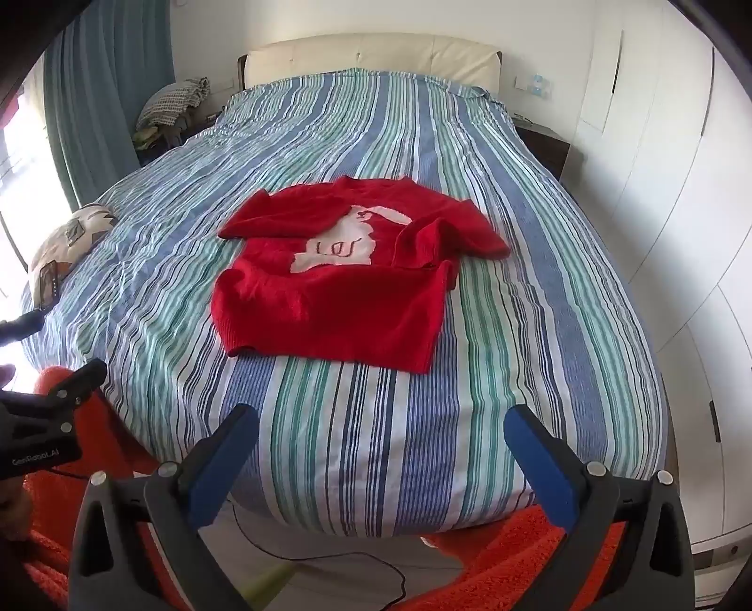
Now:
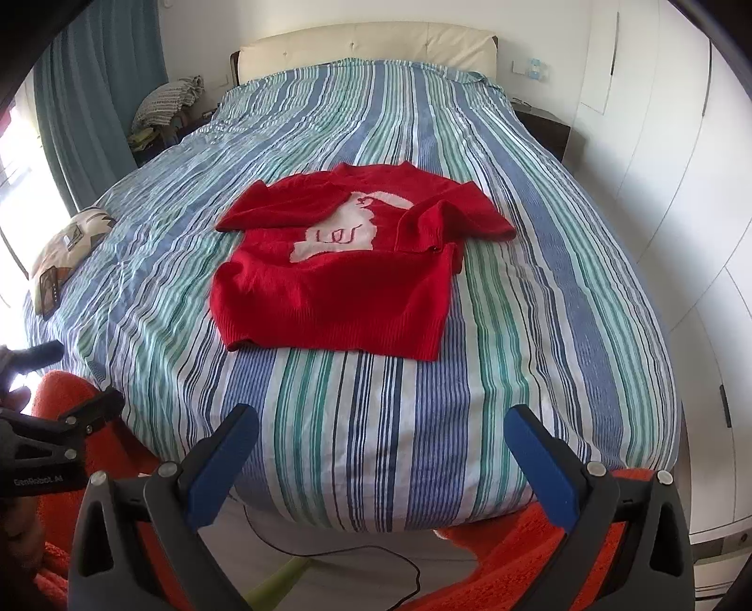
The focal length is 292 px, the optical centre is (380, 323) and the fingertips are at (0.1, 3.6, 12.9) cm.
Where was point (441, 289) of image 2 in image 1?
[435, 304]
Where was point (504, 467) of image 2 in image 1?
[490, 476]
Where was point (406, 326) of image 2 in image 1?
[400, 340]
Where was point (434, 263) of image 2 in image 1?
[429, 279]
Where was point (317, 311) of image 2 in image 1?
[315, 321]
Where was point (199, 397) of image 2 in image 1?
[199, 400]
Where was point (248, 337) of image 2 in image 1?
[248, 344]
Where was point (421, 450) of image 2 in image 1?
[412, 458]
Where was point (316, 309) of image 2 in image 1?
[314, 319]
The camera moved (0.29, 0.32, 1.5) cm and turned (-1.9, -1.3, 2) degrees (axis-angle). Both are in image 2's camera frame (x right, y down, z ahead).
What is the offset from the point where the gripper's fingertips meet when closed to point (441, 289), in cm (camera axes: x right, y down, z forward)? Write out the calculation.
Match in image 1: (435, 304)
Lens distortion: small
With the camera's turn undone = (435, 304) rotated by (1.9, 1.3, -2) degrees = (441, 292)
Disparity in y = 292 - 289 = 3 px, too small to triangulate
Depth by eye: about 34.0 cm
Right of the camera: about 7.3 cm
Down from the camera: about -4.0 cm
Offset = (right, down, depth) - fingertips = (7.3, -4.0, 34.0) - (0.1, 3.6, 12.9) = (7.2, -7.6, 21.1) cm
Between the fingers? no
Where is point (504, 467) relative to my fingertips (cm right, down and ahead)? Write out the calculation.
Match in image 1: (490, 476)
Lens distortion: too large to triangulate
Depth by eye: about 24.5 cm
Right of the camera: about 12.3 cm
Down from the camera: about 14.4 cm
Offset = (right, down, depth) - fingertips = (12.3, 14.4, 24.5) - (0.1, 3.6, 12.9) = (12.2, 10.8, 11.6) cm
Between the fingers? no
